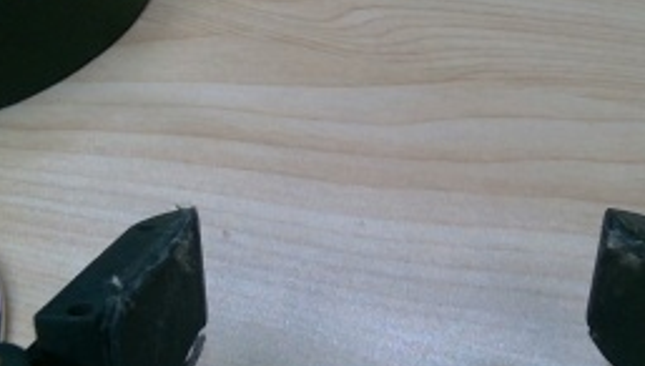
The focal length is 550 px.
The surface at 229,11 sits 19 cm from the camera.
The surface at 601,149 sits 16 cm from the camera.
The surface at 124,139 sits 16 cm from the camera.
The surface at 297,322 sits 12 cm from the camera.
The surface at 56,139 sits 16 cm from the camera.
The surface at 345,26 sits 19 cm from the camera.
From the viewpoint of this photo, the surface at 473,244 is 14 cm away.
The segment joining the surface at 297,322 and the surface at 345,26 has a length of 11 cm.
